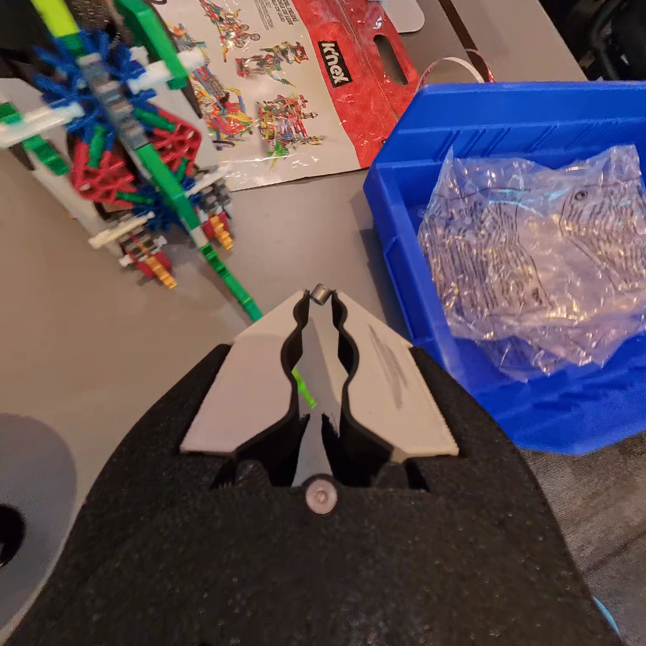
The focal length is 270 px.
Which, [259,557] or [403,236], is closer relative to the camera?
[259,557]

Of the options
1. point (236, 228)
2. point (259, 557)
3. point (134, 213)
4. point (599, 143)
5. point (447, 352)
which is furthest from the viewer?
point (599, 143)

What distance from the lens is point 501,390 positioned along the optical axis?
8.74 inches

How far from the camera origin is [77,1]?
0.130 m

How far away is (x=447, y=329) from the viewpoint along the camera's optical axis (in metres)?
0.185

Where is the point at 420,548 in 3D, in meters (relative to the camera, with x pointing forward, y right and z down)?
(0.045, 0.016, 0.037)

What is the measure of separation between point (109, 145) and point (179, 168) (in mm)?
33

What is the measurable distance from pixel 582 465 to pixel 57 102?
154.2cm

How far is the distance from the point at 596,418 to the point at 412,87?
0.348 m

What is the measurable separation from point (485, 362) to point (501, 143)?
182 mm

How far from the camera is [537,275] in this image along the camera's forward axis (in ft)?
0.683

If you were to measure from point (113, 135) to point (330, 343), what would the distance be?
172 mm

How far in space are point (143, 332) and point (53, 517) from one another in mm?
120

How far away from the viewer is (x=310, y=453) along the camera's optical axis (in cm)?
19.9

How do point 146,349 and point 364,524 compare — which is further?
point 146,349

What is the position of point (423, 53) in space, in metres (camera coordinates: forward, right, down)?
(0.327, 0.121, -0.325)

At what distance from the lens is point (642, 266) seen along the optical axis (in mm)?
208

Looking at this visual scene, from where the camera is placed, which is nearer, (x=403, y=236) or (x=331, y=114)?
(x=403, y=236)

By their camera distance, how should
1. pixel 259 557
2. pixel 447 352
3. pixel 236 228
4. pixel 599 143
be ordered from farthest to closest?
pixel 599 143 → pixel 236 228 → pixel 447 352 → pixel 259 557

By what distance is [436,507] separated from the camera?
50 millimetres

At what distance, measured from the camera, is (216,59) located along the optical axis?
10.34 inches

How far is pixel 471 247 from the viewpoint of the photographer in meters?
0.217

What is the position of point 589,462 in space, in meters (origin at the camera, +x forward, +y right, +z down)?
(1.030, 1.010, 0.529)
